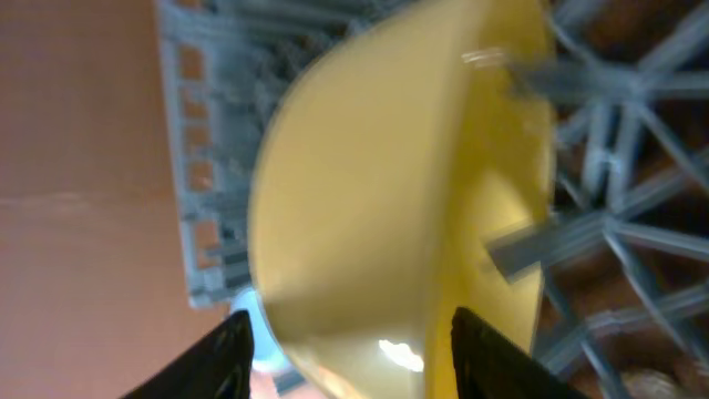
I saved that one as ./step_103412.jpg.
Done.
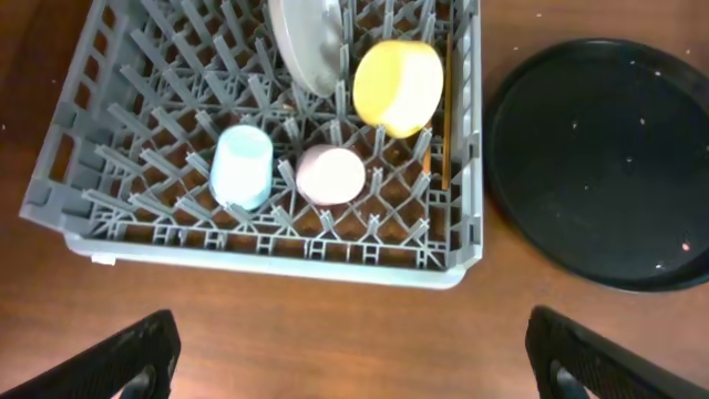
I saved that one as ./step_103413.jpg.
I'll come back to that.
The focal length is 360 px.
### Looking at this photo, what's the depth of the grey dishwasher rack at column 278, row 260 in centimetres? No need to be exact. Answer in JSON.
{"value_cm": 43}

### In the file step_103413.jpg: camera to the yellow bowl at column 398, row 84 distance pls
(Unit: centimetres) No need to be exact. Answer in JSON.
{"value_cm": 38}

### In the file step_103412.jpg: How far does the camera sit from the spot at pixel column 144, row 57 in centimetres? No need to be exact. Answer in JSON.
{"value_cm": 46}

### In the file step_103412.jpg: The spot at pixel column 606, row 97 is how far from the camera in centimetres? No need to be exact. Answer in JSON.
{"value_cm": 15}

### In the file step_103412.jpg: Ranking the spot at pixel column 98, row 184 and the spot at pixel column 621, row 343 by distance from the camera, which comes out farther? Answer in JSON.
{"value": "spot at pixel column 98, row 184"}

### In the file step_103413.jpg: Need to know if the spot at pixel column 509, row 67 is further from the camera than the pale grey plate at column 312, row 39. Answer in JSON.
{"value": true}

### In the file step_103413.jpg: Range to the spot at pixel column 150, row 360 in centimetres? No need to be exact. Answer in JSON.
{"value_cm": 8}

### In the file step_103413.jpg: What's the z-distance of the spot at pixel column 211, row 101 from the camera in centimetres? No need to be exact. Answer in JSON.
{"value_cm": 50}

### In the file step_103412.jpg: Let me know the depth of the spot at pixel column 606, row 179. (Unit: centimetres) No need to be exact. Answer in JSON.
{"value_cm": 15}

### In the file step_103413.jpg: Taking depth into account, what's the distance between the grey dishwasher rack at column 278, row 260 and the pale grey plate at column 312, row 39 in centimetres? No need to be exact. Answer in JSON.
{"value_cm": 26}

